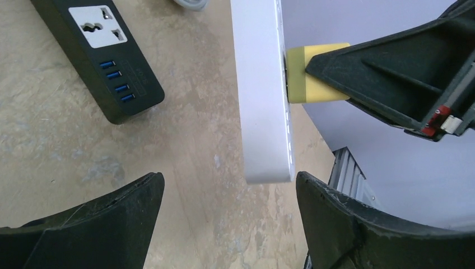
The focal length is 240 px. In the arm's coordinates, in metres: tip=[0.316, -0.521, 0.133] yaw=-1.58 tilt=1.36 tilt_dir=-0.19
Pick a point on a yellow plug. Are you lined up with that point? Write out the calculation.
Yellow plug: pixel (307, 91)
Where the gripper would land if lowered straight down: (153, 204)
Offset right in the image: about 0.042 m
Offset up in the image: about 0.065 m
Image right, in the arm's axes = (cos(yaw), sin(yaw)) = (cos(-1.58), sin(-1.58)) = (-0.009, -1.000)
Image up, in the arm's axes = (-sin(yaw), cos(yaw)) = (1.000, -0.009)
Move = offset right * image right + offset up * image up = 0.042 * (-0.009, -1.000) + 0.065 * (1.000, -0.009) = (0.065, -0.043) m
Target = tip + move = (0.316, -0.521) + (0.065, -0.043) = (0.381, -0.564) m
Length of the move = sqrt(0.065^2 + (-0.043)^2) = 0.078 m
Lined up (within 0.02 m)? 0.078 >= 0.02, so no
